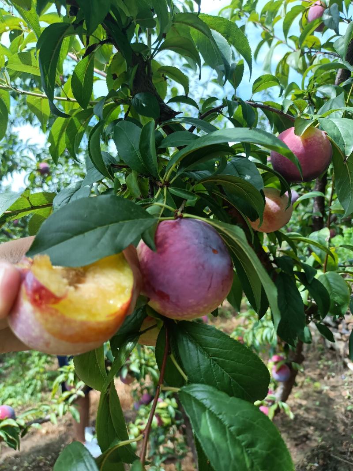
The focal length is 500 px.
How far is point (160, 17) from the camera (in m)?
0.391
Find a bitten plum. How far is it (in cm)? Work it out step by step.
Location: (74, 302)
Edges: (9, 325), (139, 278)
Apparent size = sqrt((139 - 9)^2 + (325 - 278)^2) = 138 px
Actual size ≈ 7.4 cm
Distance = focal length * actual size / apparent size = 500 * 7.4 / 138 = 26.8 cm
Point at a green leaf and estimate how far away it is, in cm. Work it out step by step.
Location: (235, 138)
Edges: (172, 156), (283, 142)
Apparent size = sqrt((283 - 172)^2 + (156 - 142)^2) = 112 px
Actual size ≈ 6.7 cm
Distance = focal length * actual size / apparent size = 500 * 6.7 / 112 = 29.9 cm
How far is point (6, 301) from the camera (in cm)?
27.0
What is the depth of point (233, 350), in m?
0.328
